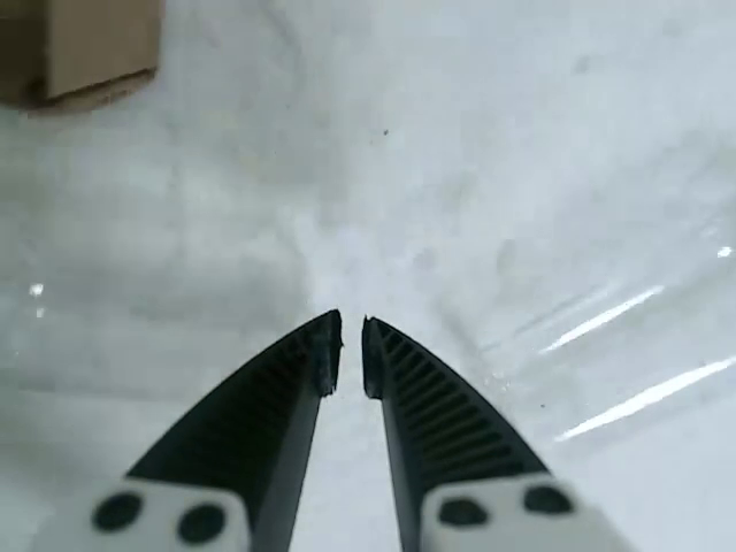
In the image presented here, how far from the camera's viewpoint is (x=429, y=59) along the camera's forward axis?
138 millimetres

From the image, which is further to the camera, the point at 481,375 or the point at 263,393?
the point at 481,375

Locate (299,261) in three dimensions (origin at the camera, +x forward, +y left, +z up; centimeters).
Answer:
(16.5, 2.5, 0.5)

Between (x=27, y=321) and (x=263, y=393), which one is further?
(x=27, y=321)

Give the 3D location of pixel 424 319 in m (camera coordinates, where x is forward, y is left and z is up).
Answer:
(0.173, -0.015, -0.014)

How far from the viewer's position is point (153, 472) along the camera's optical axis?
85 mm

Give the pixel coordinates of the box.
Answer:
(82, 47)

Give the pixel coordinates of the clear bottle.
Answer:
[626,345]

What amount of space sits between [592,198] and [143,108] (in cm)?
13.1

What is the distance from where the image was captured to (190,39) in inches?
5.42

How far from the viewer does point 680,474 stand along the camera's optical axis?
199 millimetres

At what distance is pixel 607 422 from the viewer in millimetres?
190

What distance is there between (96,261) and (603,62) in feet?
0.53

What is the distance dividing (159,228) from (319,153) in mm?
56

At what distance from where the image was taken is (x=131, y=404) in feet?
0.62

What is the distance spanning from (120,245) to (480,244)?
0.370 feet

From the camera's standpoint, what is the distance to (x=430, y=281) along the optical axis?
167 mm

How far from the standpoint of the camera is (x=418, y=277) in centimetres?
16.6
